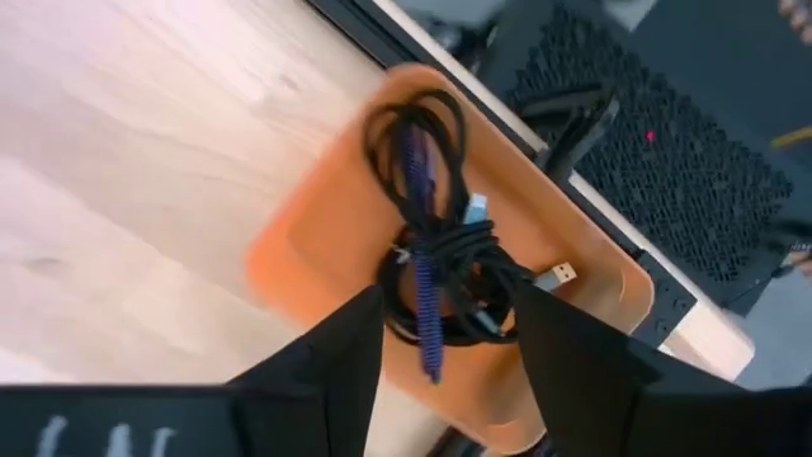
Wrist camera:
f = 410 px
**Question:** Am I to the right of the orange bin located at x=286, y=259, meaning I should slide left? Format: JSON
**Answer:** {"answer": true}

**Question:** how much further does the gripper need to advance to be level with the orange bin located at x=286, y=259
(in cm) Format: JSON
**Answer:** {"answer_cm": 12.0}

